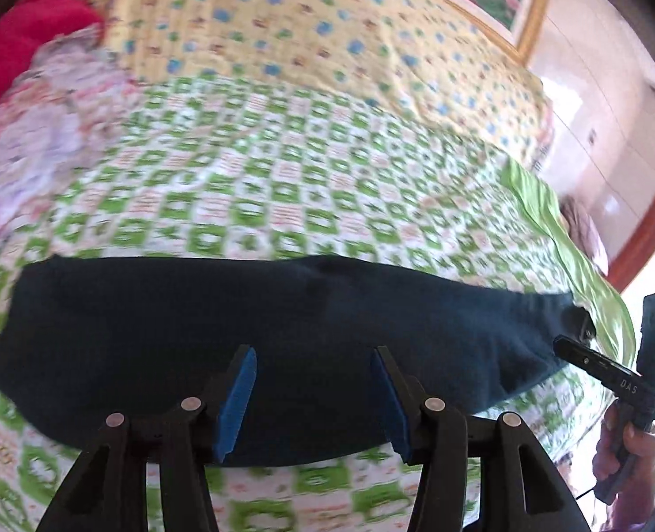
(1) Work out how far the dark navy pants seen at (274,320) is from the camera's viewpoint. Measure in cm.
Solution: Depth: 20.7 cm.
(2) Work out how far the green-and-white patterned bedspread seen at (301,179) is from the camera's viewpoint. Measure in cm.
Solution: Depth: 37.8 cm.
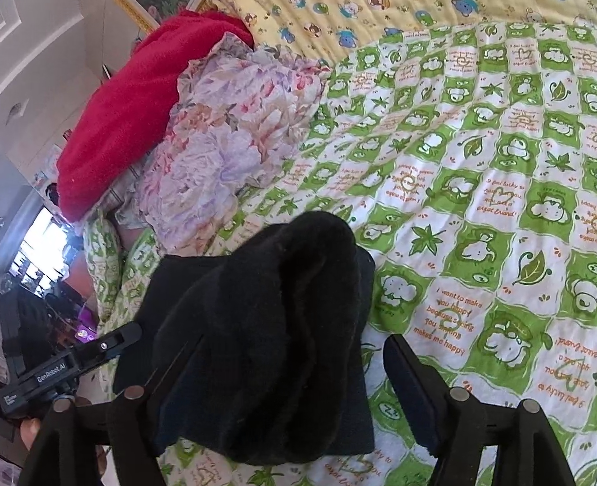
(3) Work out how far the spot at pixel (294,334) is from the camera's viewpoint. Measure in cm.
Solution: Depth: 10.6 cm.
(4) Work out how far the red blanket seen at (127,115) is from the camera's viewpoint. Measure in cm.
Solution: Depth: 39.3 cm.
